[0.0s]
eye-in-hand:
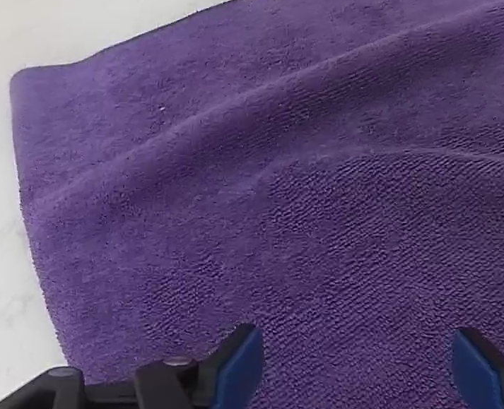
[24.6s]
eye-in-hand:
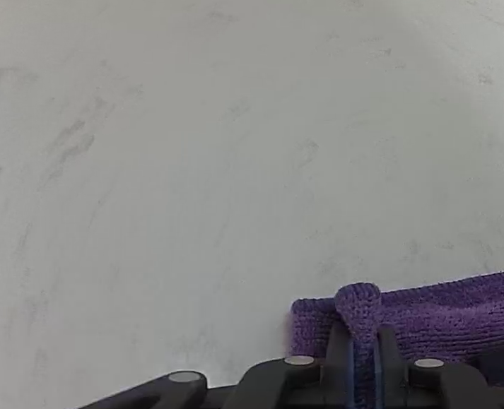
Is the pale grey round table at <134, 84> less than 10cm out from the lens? no
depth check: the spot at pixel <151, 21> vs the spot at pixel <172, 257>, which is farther spot at pixel <151, 21>
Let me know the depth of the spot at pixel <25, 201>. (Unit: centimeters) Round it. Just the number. 18
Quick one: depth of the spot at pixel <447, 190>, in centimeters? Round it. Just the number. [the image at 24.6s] 23
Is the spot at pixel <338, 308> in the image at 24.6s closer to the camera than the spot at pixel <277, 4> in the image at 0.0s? yes
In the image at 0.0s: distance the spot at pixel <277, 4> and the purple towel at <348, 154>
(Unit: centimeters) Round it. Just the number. 13
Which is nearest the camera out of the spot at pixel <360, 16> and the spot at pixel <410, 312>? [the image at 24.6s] spot at pixel <410, 312>
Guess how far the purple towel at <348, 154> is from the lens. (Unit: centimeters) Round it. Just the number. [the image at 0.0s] 22
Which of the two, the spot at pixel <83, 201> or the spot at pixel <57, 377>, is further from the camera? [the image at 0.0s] spot at pixel <83, 201>
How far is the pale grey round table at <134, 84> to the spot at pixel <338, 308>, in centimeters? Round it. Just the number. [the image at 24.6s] 13
